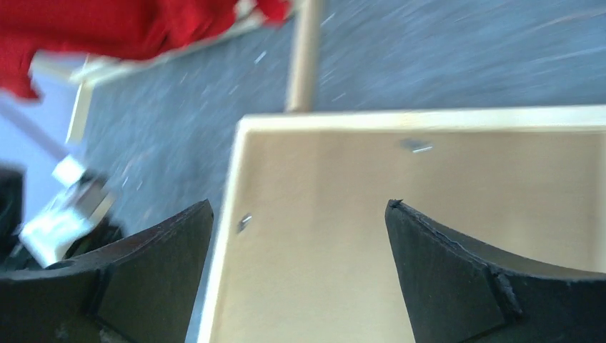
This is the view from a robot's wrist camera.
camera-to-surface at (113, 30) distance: 34.9 cm
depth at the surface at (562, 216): 20.3 cm
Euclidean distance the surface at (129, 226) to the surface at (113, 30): 29.1 cm
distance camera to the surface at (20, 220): 28.0 cm
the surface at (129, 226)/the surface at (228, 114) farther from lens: the surface at (129, 226)
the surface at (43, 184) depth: 63.7 cm
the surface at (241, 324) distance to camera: 32.3 cm
